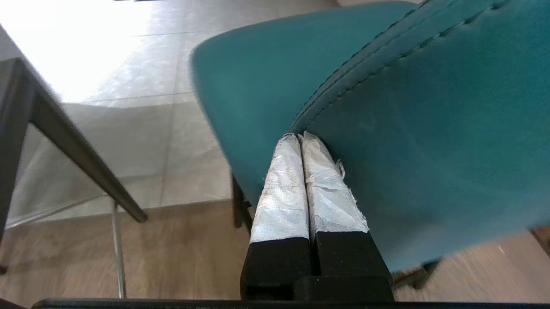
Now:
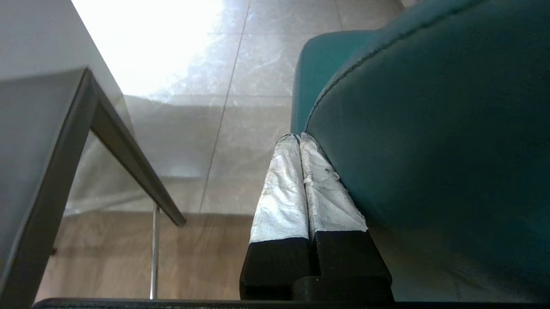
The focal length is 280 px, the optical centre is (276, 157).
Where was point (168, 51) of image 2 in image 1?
[107, 55]
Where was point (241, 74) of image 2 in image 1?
[187, 72]
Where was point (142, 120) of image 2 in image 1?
[89, 126]
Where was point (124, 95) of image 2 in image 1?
[65, 103]
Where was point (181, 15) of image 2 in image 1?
[116, 19]
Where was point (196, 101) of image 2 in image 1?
[143, 102]
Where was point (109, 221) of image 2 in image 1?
[64, 229]
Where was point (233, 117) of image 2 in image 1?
[184, 113]
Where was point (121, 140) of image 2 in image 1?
[68, 132]
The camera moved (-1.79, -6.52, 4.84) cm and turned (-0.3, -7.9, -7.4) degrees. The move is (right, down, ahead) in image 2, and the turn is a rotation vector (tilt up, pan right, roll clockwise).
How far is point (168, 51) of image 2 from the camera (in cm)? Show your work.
Same point in image 1: (107, 55)
Lens distortion: small
Corrected for the turn = (107, 55) rotated by (0.3, 7.9, 7.4) degrees = (169, 43)
Shift in y = 43 - 51 = -8 px, too small to triangulate
Estimated depth ≈ 150.6 cm
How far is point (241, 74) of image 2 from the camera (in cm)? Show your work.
Same point in image 1: (187, 72)
Lens distortion: small
Corrected for the turn = (187, 72) rotated by (0.3, 7.9, 7.4) degrees = (239, 65)
Shift in y = 65 - 74 = -9 px, too small to triangulate
Estimated depth ≈ 136.1 cm
